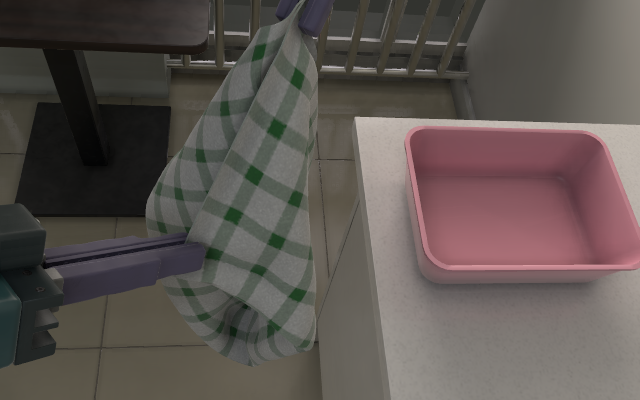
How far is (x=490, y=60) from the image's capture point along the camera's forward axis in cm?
186.6

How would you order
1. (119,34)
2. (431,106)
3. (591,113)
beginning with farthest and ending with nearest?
(431,106) > (591,113) > (119,34)

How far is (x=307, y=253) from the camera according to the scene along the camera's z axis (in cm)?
41.6

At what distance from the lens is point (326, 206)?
1838 mm

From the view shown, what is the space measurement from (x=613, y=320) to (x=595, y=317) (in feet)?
0.074

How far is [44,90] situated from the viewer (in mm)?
1907

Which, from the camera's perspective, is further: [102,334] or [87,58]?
[87,58]

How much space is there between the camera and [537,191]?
0.813m

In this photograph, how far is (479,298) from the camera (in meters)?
0.719

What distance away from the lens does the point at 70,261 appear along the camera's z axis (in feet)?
1.113

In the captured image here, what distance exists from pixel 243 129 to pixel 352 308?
0.722 m

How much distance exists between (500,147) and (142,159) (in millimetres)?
1296

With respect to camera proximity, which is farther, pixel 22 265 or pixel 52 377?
pixel 52 377

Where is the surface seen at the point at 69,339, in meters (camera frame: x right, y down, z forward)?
(-0.638, 0.355, 1.527)

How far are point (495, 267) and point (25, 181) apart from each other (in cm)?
150.1

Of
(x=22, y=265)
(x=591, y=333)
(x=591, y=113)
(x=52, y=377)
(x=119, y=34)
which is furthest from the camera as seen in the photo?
(x=52, y=377)

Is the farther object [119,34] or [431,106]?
[431,106]

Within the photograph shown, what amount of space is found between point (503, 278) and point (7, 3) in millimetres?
1025

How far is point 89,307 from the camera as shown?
157.8cm

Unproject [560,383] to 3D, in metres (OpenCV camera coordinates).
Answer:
(0.271, 0.207, 0.676)

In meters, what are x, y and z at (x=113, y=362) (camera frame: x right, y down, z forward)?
(-0.521, 0.410, 1.512)

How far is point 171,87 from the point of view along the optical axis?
200.8 centimetres

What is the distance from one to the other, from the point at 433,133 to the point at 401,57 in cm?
137.3
